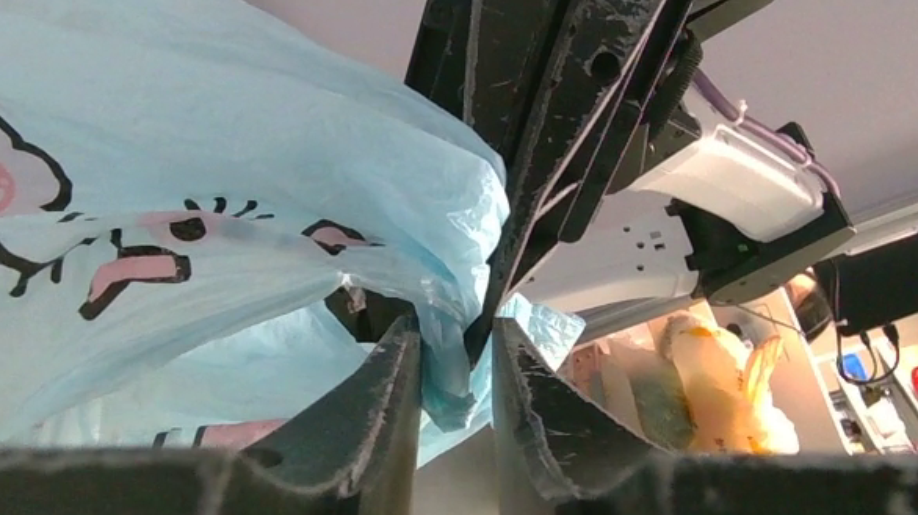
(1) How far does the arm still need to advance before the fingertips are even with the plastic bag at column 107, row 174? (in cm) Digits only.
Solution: 4.2
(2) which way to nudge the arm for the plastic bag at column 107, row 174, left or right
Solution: left
